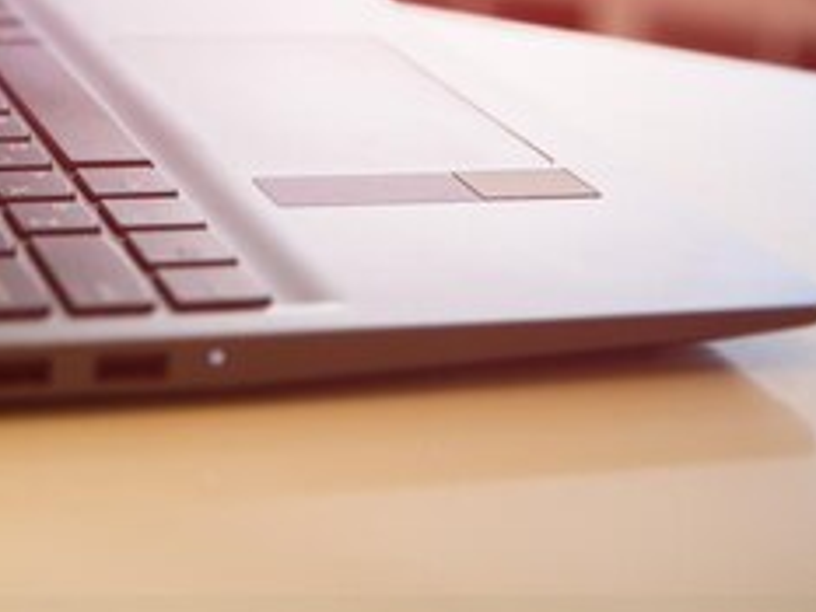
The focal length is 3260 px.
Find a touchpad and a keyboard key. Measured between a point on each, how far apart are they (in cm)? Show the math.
Touchpad: pixel (316, 106), depth ≈ 71.0 cm
Keyboard key: pixel (64, 110), depth ≈ 69.0 cm
Gap across the image ≈ 5.5 cm
Depth gap = 71.0 − 69.0 = 2.0 cm
Distance = √(gap across the image² + depth gap²) = √(5.5² + 2.0²) = 5.9 cm
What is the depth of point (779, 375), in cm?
63.2
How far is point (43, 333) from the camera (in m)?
0.585
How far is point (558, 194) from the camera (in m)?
0.664
